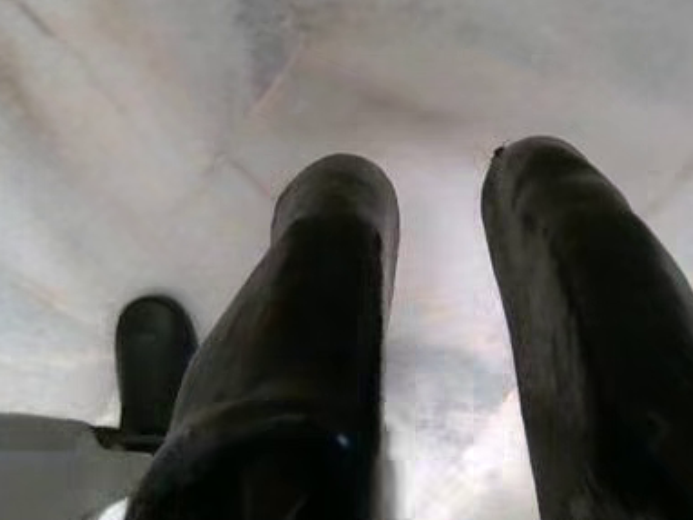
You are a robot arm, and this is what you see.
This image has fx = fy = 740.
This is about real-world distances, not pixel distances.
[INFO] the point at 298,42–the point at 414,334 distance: 27.3 cm
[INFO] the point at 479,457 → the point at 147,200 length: 37.0 cm
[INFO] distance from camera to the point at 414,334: 64.9 cm
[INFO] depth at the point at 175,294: 66.6 cm
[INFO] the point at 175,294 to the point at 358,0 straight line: 30.1 cm
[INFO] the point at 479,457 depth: 65.4 cm
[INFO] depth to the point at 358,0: 63.5 cm
